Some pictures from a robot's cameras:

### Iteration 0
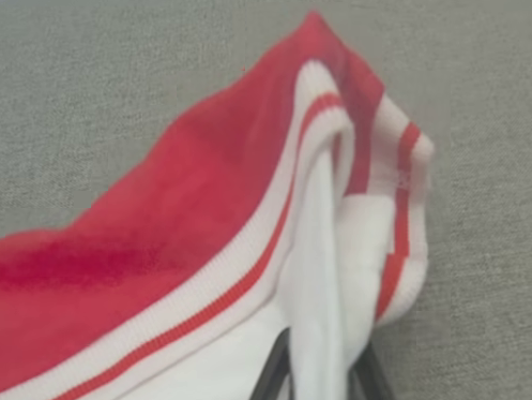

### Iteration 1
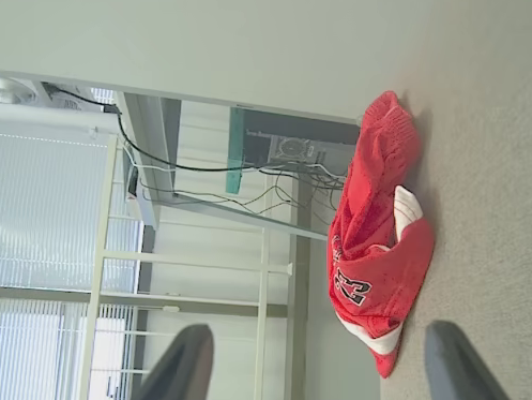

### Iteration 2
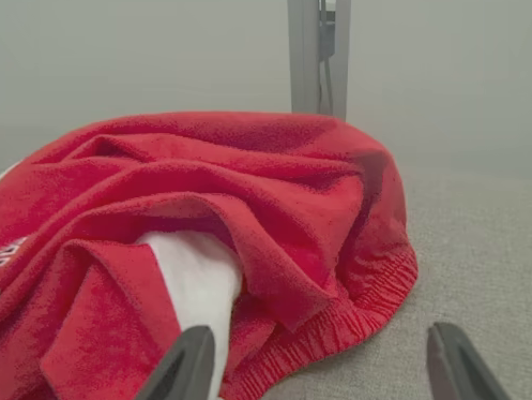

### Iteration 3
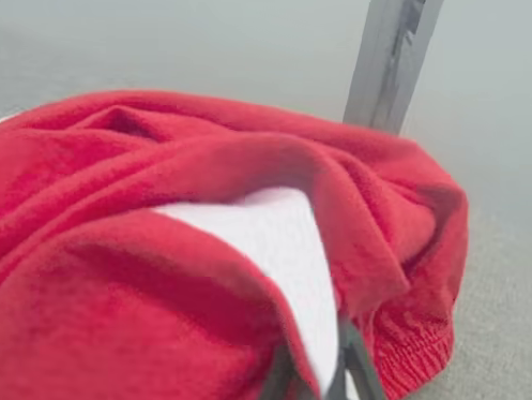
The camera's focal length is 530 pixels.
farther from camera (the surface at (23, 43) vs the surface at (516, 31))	The surface at (516, 31)
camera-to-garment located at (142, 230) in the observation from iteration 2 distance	6.7 inches
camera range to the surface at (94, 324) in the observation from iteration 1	86.1 inches
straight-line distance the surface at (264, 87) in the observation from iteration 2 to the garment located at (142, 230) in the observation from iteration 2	22.8 inches
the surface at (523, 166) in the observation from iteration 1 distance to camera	10.5 inches
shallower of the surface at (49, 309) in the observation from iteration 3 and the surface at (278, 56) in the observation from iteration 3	The surface at (49, 309) in the observation from iteration 3
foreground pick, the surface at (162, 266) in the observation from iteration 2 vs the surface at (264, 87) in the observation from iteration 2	The surface at (162, 266) in the observation from iteration 2
